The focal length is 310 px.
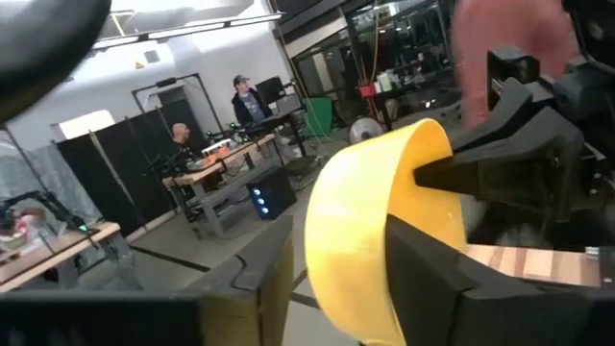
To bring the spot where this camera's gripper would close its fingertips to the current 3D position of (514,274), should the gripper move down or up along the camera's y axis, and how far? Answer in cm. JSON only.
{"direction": "down", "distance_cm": 17.3}

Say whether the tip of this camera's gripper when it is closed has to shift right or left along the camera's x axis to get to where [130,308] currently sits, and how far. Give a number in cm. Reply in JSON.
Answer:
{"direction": "left", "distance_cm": 3.1}

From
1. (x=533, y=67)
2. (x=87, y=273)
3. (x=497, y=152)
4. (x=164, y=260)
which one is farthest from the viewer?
(x=164, y=260)

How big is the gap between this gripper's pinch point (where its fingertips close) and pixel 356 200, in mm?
12

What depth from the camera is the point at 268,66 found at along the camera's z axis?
510.8 centimetres

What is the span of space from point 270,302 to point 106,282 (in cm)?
306.5

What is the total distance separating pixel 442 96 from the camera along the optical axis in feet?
14.067

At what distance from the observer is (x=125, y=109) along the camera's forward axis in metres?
4.250

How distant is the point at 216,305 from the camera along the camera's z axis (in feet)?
0.130

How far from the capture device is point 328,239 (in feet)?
0.363

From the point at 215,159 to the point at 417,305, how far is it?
11.489ft

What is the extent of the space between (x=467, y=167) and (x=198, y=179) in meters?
3.199

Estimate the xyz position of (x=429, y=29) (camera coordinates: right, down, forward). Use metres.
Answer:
(1.616, -1.985, 4.177)

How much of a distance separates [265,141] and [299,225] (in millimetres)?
1143

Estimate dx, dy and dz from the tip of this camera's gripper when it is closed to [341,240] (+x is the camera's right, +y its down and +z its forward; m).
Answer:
(0.001, 0.003, -0.002)

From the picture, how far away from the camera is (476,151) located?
16.8cm

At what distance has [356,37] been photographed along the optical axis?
4.619m

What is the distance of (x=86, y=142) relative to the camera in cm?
417.7

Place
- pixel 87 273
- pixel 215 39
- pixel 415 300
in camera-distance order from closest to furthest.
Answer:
pixel 415 300 < pixel 87 273 < pixel 215 39

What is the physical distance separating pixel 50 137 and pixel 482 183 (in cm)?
504.7

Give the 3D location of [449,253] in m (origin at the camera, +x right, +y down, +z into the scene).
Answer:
(0.034, 0.019, 0.075)

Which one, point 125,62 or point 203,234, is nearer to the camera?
point 203,234

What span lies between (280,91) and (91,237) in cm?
272.5

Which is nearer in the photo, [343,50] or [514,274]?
[514,274]

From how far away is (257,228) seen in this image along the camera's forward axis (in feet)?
11.077

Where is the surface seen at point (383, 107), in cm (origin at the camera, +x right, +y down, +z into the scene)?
(104.7, -97.1, 437.7)

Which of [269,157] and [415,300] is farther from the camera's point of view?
[269,157]
